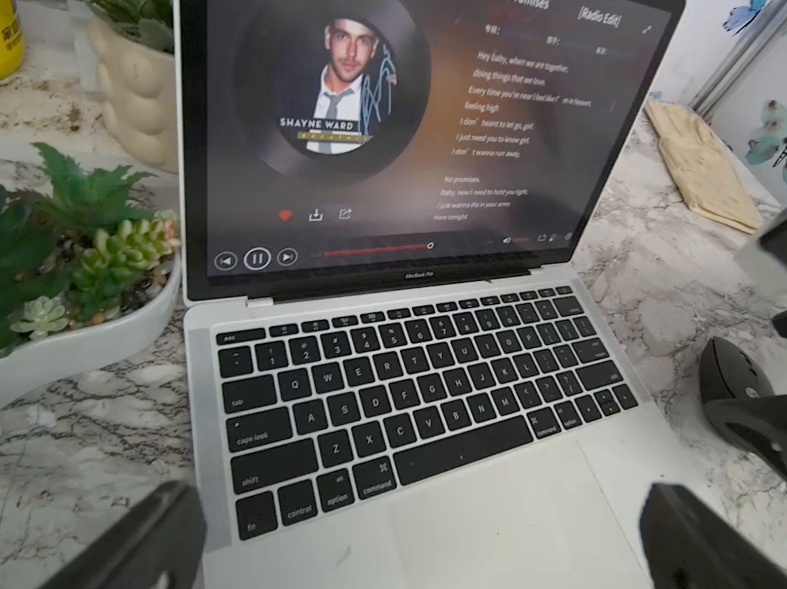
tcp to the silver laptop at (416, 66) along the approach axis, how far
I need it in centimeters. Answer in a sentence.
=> The approach depth from the fingertips to the silver laptop at (416, 66) is about 20.8 cm.
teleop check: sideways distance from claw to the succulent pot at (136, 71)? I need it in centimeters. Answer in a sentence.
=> The horizontal offset in the image from the tool tip to the succulent pot at (136, 71) is 15.7 cm to the left.
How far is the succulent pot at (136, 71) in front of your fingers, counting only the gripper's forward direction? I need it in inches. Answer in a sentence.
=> Along the tool axis, the succulent pot at (136, 71) sits beyond the tool tip by 8.3 in.
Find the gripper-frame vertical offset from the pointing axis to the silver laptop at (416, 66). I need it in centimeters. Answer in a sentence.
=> In gripper coordinates, the vertical correction needed to align with the silver laptop at (416, 66) is 5.1 cm up.
